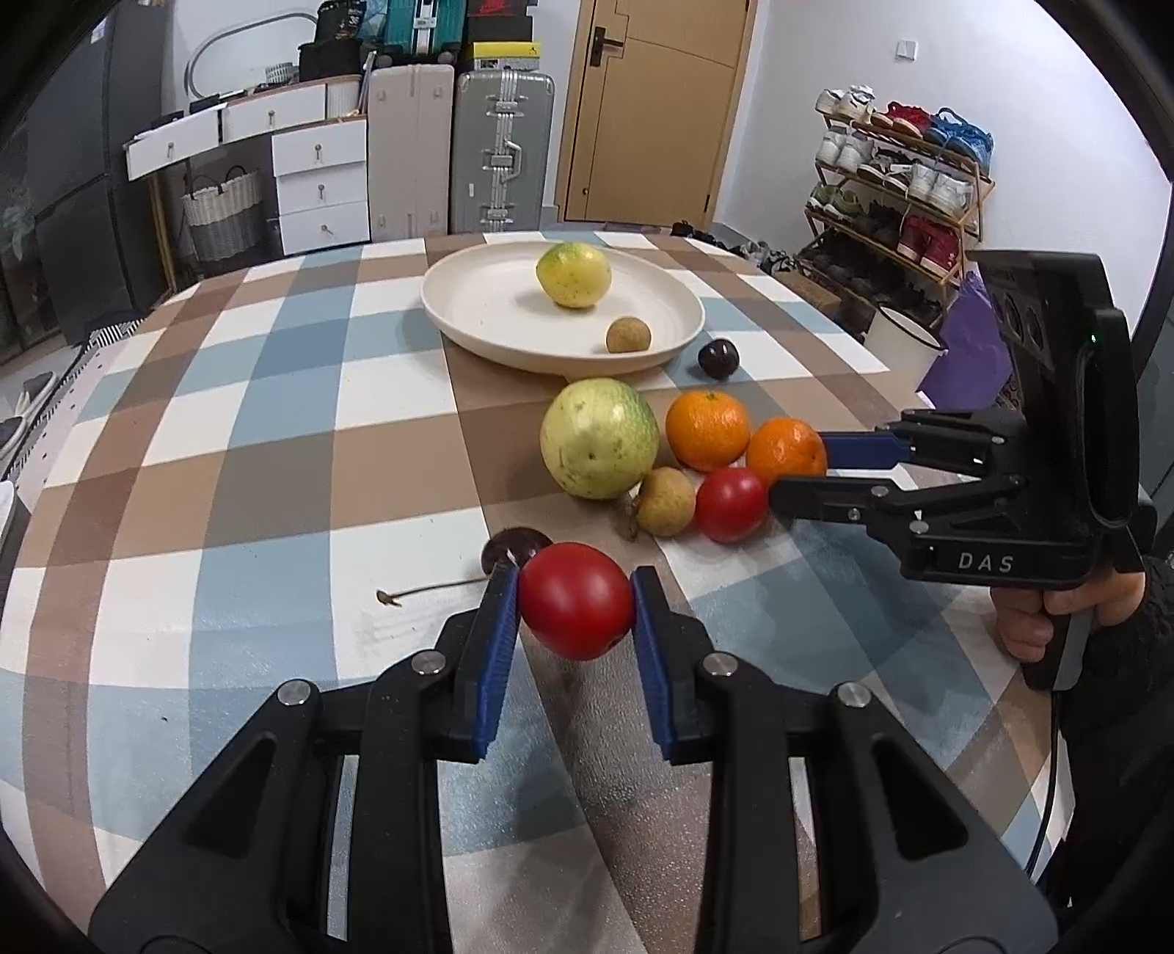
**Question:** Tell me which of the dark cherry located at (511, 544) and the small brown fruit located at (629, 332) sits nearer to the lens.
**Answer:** The dark cherry

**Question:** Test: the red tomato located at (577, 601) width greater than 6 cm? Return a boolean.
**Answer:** False

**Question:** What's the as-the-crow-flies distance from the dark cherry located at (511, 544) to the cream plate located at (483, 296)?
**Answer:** 23.1 cm

